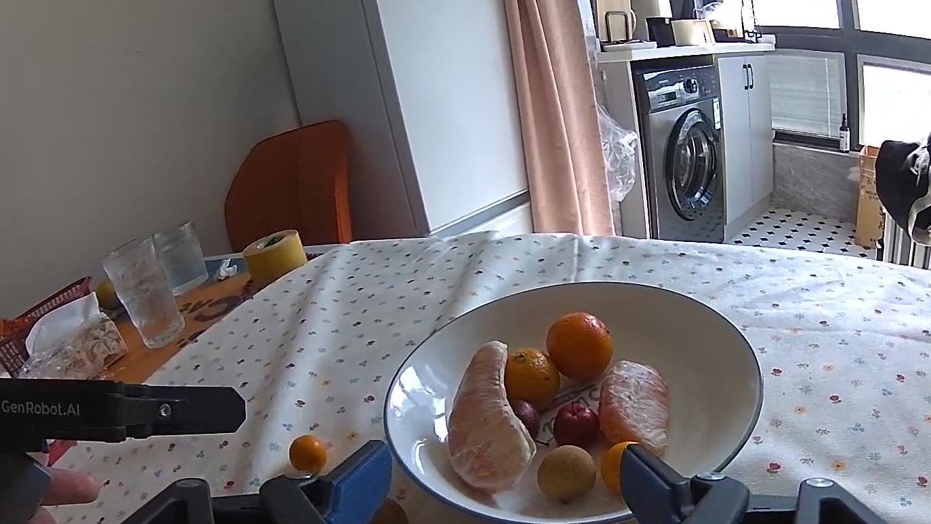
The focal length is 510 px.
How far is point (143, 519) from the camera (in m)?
0.068
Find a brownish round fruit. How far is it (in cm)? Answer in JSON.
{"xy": [565, 473], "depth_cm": 23.1}
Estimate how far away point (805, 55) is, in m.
2.009
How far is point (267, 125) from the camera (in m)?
1.279
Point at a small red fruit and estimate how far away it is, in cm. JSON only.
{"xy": [576, 424], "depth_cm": 26.0}
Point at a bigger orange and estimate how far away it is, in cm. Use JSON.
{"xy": [581, 344], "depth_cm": 29.7}
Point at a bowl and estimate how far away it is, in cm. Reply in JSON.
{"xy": [709, 366], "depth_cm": 27.6}
